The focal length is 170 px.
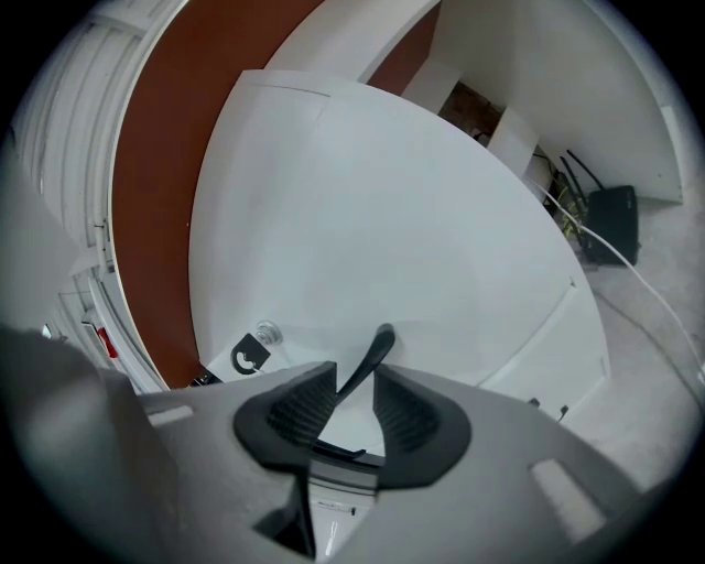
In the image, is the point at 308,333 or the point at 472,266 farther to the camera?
the point at 308,333

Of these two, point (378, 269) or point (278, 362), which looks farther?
point (278, 362)

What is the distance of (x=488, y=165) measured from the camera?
61 mm

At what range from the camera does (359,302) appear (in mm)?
98

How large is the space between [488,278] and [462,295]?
1.9 centimetres

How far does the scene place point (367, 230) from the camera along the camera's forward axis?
0.273 ft

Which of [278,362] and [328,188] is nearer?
[328,188]

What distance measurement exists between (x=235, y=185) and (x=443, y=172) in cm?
12.1

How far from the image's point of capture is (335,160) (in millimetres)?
74

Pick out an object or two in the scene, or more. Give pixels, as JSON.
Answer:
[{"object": "handle", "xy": [376, 348]}, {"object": "black tag", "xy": [247, 355]}]

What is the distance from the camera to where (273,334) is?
0.120 m

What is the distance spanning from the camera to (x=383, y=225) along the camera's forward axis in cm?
8.1

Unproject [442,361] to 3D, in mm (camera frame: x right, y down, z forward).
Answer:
(63, 58, 103)

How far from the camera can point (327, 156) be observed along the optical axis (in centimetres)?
7.4

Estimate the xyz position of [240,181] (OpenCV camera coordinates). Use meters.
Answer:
(-0.070, -0.062, 0.084)

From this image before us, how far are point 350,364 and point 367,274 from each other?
7.1cm

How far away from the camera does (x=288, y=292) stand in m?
0.105

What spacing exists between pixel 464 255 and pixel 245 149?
0.142m
